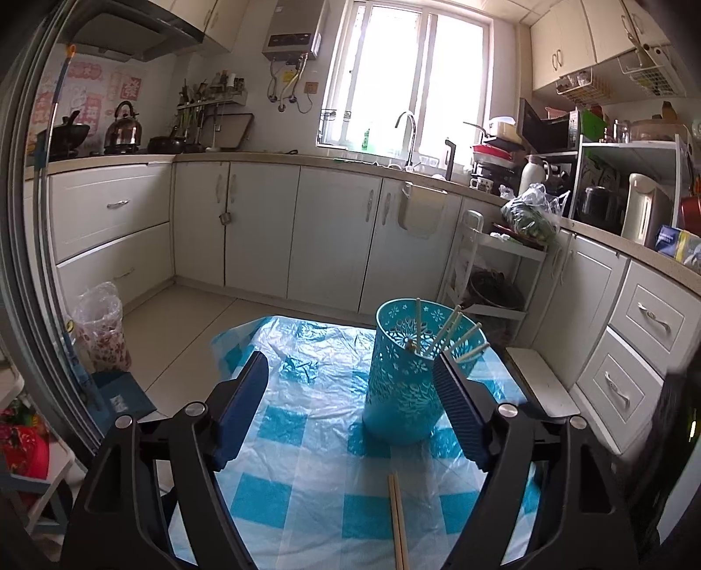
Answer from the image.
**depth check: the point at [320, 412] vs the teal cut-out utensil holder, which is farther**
point at [320, 412]

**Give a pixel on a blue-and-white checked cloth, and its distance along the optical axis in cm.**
[307, 439], 29 cm

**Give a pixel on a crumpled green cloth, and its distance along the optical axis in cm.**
not visible

